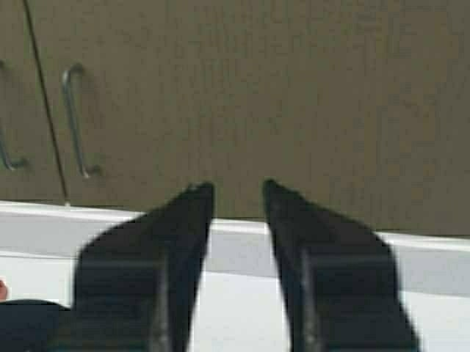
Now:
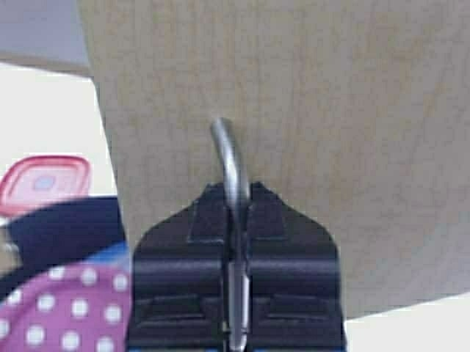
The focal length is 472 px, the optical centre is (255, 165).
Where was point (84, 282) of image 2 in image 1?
out of view
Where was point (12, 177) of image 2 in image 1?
out of view
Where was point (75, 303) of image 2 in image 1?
out of view
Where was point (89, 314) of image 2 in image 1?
out of view
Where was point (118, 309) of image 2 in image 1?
out of view
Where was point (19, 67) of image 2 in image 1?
out of view
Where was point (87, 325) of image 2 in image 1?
out of view
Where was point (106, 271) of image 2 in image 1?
out of view
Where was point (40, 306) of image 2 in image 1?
out of view
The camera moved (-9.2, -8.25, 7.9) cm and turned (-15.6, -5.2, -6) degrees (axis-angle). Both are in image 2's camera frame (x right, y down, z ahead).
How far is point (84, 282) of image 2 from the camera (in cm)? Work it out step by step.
Same point in image 1: out of view, so can't triangulate
Estimated depth ≈ 52.0 cm
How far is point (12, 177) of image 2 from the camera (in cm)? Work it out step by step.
Same point in image 1: out of view, so can't triangulate
Estimated depth ≈ 73.9 cm
